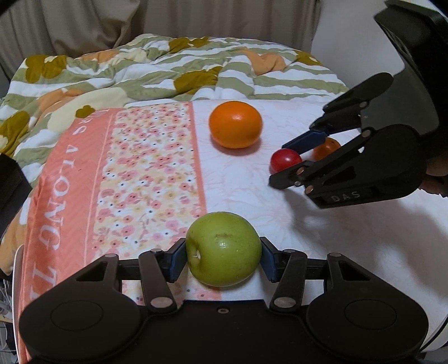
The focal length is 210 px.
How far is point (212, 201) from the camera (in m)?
0.191
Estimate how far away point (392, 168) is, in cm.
8.2
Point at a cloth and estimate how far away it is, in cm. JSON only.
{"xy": [145, 173], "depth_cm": 20.2}
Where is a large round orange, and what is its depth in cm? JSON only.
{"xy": [235, 124], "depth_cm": 20.0}
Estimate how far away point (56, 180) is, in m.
0.178
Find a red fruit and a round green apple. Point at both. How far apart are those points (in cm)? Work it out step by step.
Red fruit: at (285, 160), depth ≈ 19.4 cm
Round green apple: at (223, 248), depth ≈ 11.8 cm
Difference in the image plane ≈ 8.8 cm
Depth difference = 19.4 − 11.8 = 7.6 cm
Distance = √(difference in the image plane² + depth difference²) = √(8.8² + 7.6²) = 11.6 cm
